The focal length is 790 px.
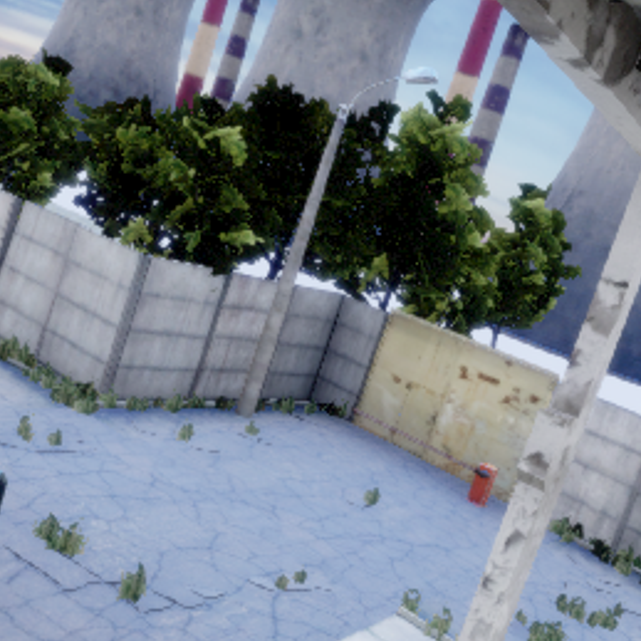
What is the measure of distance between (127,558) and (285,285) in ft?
34.5

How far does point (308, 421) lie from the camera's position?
77.8 ft

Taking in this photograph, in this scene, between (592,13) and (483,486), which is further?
(483,486)

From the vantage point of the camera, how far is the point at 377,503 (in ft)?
61.4

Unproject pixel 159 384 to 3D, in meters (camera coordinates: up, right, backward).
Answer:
(-1.68, -4.15, -20.85)

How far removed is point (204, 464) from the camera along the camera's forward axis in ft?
57.8

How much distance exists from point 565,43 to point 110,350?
16.0 meters

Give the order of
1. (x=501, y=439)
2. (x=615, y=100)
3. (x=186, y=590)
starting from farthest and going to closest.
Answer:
(x=501, y=439)
(x=186, y=590)
(x=615, y=100)

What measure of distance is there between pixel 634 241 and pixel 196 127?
15430 mm

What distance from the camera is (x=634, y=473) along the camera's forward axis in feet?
66.6

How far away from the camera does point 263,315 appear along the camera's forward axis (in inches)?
913

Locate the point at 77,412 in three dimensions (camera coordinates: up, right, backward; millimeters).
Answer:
(-2083, -5471, -18243)

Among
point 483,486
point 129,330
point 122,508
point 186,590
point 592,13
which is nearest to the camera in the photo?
point 592,13

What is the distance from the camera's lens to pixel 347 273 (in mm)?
24779

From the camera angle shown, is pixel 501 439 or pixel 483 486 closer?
pixel 483 486

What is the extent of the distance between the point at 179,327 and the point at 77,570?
968cm

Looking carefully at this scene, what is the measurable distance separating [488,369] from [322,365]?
19.2 feet

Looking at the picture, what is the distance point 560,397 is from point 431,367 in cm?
1571

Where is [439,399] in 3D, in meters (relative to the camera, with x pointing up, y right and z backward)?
(-2.39, 3.63, -23.75)

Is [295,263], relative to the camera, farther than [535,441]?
Yes

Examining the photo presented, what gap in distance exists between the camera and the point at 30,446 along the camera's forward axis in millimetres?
15510

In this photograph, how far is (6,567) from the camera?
11201 millimetres

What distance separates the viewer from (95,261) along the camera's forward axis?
20025 mm
